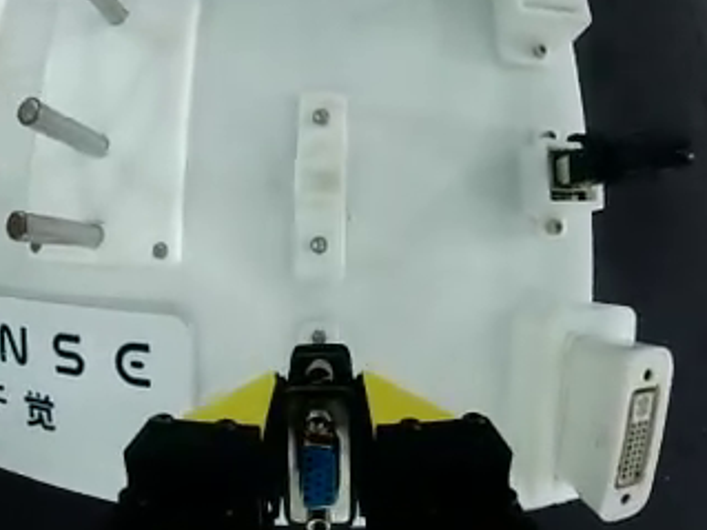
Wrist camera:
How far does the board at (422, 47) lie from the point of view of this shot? That's 14.7 cm.
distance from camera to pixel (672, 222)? That's 15.9 cm.
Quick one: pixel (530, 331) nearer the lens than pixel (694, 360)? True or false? true
